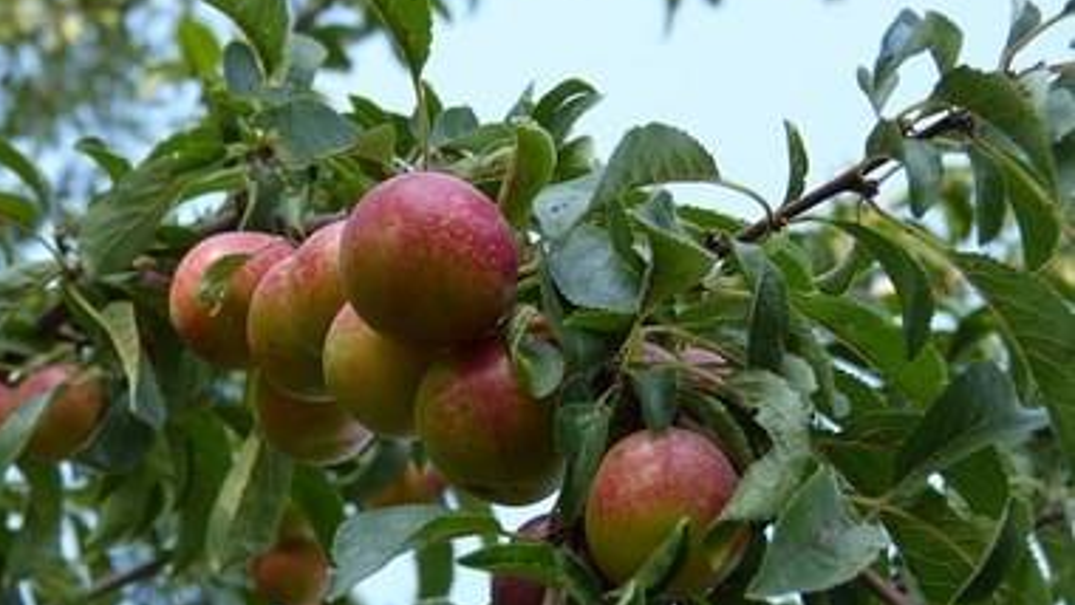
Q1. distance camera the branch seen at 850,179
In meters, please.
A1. 0.704

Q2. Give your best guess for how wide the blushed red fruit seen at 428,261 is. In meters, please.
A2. 0.039

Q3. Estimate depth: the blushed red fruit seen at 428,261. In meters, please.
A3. 0.694

